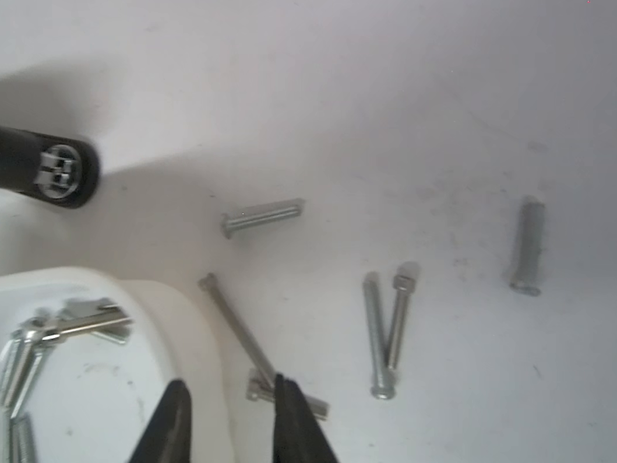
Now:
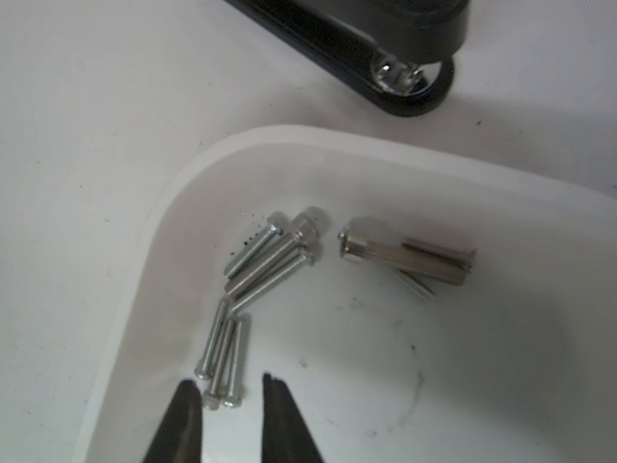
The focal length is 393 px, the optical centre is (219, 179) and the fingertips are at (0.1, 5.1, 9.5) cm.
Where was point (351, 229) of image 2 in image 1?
[63, 313]
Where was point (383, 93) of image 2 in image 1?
[52, 200]
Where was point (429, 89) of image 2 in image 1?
[75, 186]
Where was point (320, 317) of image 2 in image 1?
[69, 390]
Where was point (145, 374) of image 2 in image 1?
out of view
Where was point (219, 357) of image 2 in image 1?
[16, 457]
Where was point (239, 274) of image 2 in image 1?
[9, 386]
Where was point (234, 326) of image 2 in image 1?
[15, 429]
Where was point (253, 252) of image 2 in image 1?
[12, 364]
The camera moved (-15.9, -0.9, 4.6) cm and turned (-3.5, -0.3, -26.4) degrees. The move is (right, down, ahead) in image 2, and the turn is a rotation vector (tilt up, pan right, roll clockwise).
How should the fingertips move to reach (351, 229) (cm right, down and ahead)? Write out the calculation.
In image 1: (63, 313)
Lens distortion: small
Corrected for the turn = (63, 313) rotated by (3.5, 0.3, 26.4) degrees = (30, 206)
Parallax in x = 30 − 351 = -321 px
Pixels from centre = 30 − 219 = -189 px
Depth = (focal length × move right − pixels from centre × move ahead) / parallax = (393 × (-15.9) − (-189) × 4.6) / (-321) = (-6248.7 − (-869.4)) / (-321) = -5379.3 / (-321) = 16.8 cm
Right of the camera = (x − centre x) × depth / focal length = (351 − 219) × 16.8 / 393 = 5.6 cm
Down from the camera = (y − centre y) × depth / focal length = (229 − 179) × 16.8 / 393 = 2.1 cm
From the fingertips = (right, down, depth) − fingertips = (5.6, 2.1, 16.8) − (0.1, 5.1, 9.5) = (5.5, -3.0, 7.3) cm
Between the fingers? no
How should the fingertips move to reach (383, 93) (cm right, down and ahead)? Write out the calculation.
In image 1: (52, 200)
Lens distortion: small
Corrected for the turn = (52, 200) rotated by (3.5, 0.3, 26.4) degrees = (67, 101)
Parallax in x = 67 − 383 = -316 px
Pixels from centre = 67 − 219 = -152 px
Depth = (focal length × move right − pixels from centre × move ahead) / parallax = (393 × (-15.9) − (-152) × 4.6) / (-316) = (-6248.7 − (-699.2)) / (-316) = -5549.5 / (-316) = 17.6 cm
Right of the camera ≈ 7.3 cm
Down from the camera ≈ -3.6 cm
From the fingertips = (right, down, depth) − fingertips = (7.3, -3.6, 17.6) − (0.1, 5.1, 9.5) = (7.2, -8.7, 8.1) cm
Between the fingers? no
